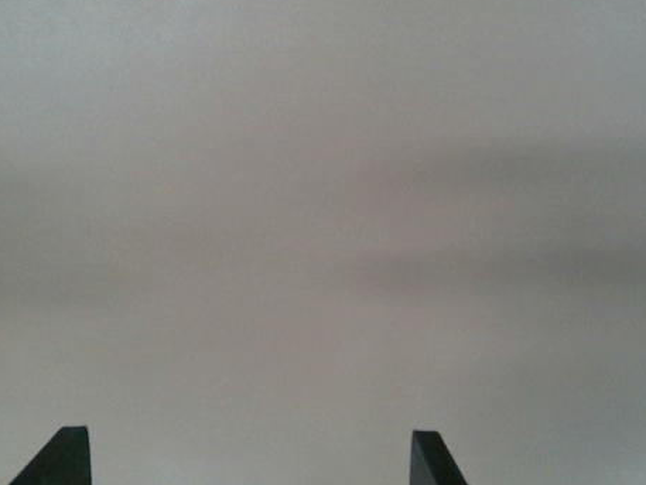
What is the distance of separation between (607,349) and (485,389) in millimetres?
116

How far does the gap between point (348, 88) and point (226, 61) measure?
10.2 centimetres

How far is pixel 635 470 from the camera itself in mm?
563

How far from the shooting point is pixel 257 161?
470 mm

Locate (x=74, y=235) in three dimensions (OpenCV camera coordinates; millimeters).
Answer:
(-233, -7, 497)

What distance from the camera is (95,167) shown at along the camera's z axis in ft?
1.56

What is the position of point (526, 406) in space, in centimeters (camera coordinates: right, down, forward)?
(19.7, 16.0, 54.3)

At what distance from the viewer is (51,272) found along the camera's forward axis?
0.51 metres

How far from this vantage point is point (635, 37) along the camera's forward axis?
1.414 feet

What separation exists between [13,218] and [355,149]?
32.3 centimetres

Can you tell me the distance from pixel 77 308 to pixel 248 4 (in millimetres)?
326

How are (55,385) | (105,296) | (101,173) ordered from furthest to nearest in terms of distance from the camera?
(55,385) > (105,296) > (101,173)

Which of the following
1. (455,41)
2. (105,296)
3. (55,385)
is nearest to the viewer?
(455,41)

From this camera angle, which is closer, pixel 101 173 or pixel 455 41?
pixel 455 41

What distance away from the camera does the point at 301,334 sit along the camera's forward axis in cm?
52.4

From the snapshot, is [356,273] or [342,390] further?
[342,390]

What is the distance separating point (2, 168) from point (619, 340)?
0.59m

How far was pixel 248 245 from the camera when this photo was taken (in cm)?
49.6

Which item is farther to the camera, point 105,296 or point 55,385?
point 55,385

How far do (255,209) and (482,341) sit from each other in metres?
0.24

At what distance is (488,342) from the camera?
52.1 centimetres

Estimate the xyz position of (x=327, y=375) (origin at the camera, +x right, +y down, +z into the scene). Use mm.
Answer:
(3, 130, 538)

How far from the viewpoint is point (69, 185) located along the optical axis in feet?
1.58
